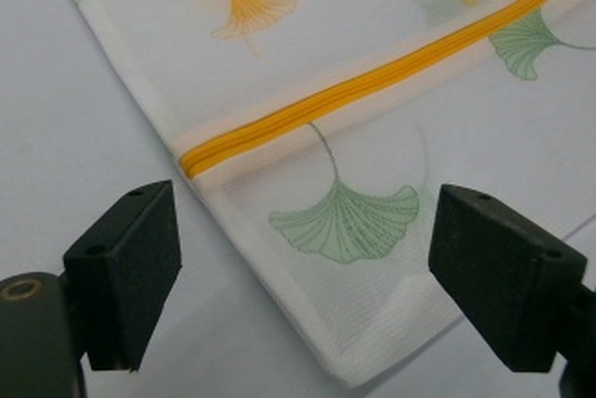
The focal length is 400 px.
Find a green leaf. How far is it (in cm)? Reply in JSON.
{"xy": [350, 229], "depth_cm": 16.8}
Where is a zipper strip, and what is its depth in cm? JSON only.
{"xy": [254, 134], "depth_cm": 17.7}
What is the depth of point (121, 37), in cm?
19.7
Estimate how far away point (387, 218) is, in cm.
17.1
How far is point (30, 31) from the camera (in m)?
0.195
